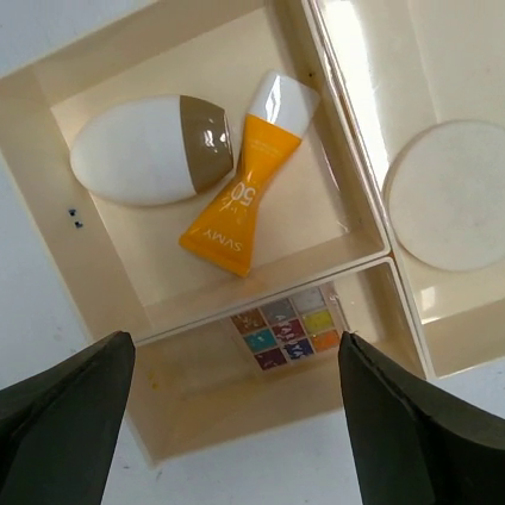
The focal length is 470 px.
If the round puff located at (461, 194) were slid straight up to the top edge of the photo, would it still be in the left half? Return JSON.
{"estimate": "no"}

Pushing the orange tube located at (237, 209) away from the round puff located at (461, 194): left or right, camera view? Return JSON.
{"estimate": "left"}

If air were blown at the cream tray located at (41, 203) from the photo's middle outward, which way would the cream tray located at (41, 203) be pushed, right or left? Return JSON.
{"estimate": "left"}

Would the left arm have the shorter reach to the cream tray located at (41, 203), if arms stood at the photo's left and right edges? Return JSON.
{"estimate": "yes"}

